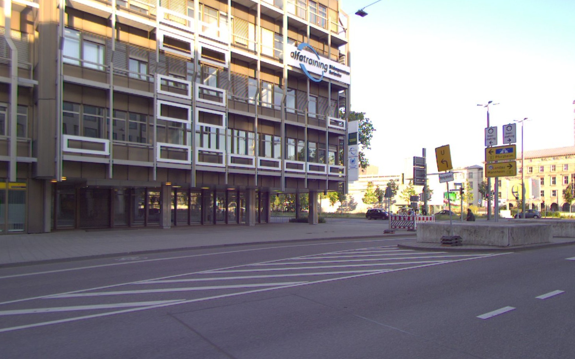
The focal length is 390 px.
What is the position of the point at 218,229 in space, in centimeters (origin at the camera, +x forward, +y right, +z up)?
(2579, -460, -325)

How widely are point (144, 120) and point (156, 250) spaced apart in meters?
13.1

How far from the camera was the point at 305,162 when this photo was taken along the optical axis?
31648 mm

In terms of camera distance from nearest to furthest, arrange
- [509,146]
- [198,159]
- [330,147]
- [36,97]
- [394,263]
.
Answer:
[394,263]
[509,146]
[36,97]
[198,159]
[330,147]

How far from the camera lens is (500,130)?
18850mm

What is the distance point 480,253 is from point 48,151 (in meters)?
21.0

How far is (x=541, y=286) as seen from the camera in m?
6.88

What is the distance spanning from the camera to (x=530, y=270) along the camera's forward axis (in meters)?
8.61

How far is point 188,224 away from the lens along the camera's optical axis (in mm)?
29286

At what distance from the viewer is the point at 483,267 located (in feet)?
28.9

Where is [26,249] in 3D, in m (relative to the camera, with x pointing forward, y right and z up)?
(13.29, -8.99, -2.31)

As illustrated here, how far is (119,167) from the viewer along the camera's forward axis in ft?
75.4

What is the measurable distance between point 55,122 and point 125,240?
7712mm

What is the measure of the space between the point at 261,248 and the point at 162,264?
429 centimetres

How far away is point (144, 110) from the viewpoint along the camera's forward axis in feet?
79.4

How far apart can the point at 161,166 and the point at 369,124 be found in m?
29.8

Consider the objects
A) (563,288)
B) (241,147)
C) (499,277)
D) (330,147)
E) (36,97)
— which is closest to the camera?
(563,288)

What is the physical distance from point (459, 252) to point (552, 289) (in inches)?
194

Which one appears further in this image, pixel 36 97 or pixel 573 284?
pixel 36 97

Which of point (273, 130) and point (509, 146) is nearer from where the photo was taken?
point (509, 146)

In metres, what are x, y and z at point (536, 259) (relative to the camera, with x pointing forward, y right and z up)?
(10.16, 6.69, -2.05)

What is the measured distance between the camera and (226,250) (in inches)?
522

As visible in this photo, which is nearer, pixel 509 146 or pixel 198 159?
pixel 509 146
